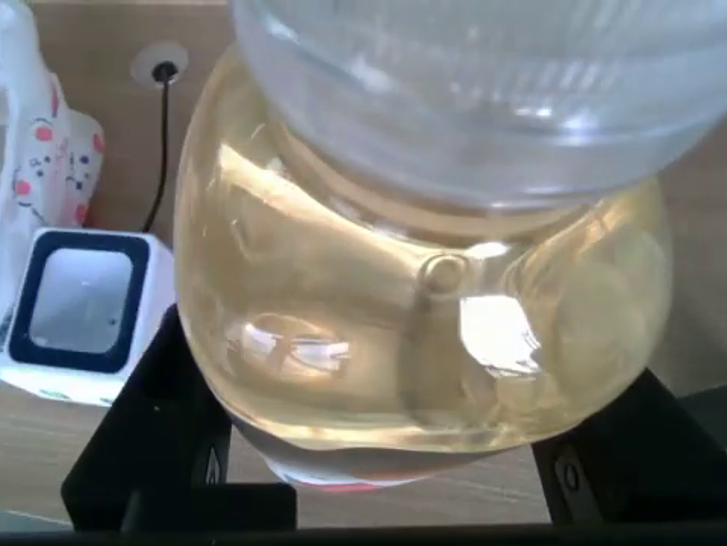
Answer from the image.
Which of pixel column 84, row 323 and pixel column 170, row 179 is the camera farther from?
=> pixel column 170, row 179
At what distance from the camera does pixel column 155, row 166 appear?
=> 41.3 centimetres
Tell me the distance from the camera to pixel column 494, row 510.
=> 32.0 centimetres
Of the two, pixel column 676, row 188 and pixel column 117, row 251, which one is farther back?
=> pixel column 676, row 188
Camera-to-pixel column 147, row 141 range?
=> 41.9 centimetres
